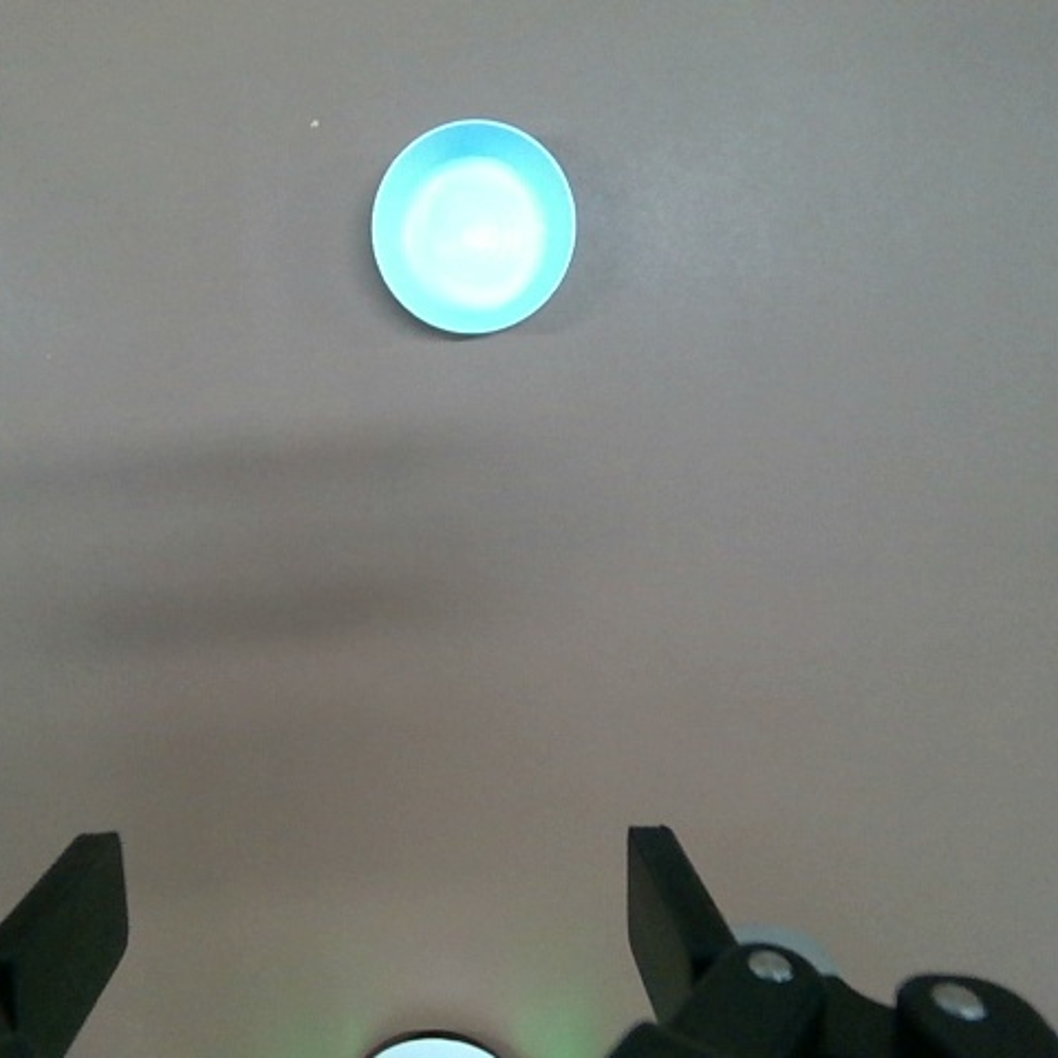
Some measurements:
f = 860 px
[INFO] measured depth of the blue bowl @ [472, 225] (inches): 21.2
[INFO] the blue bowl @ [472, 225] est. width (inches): 4.9
